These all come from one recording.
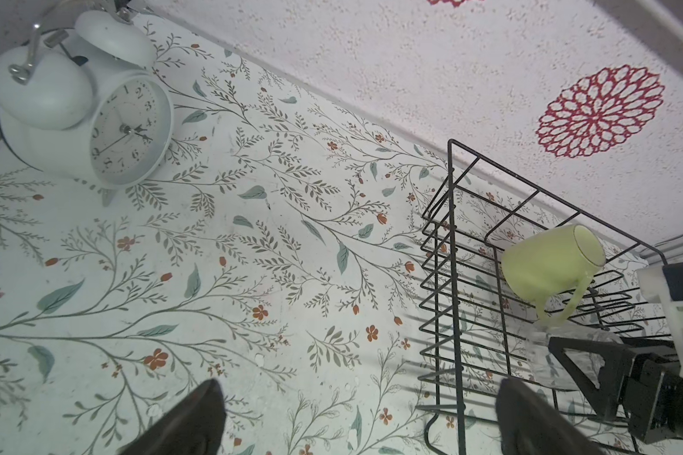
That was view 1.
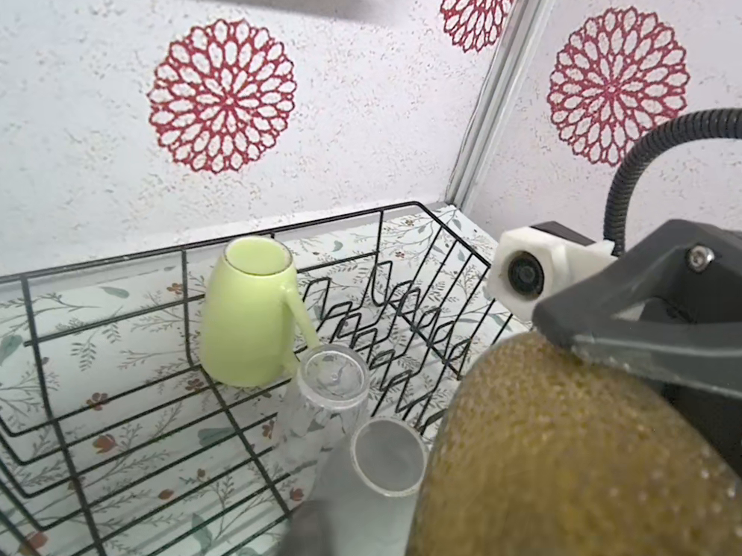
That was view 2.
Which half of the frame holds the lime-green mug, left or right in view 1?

right

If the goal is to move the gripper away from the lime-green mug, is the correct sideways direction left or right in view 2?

right

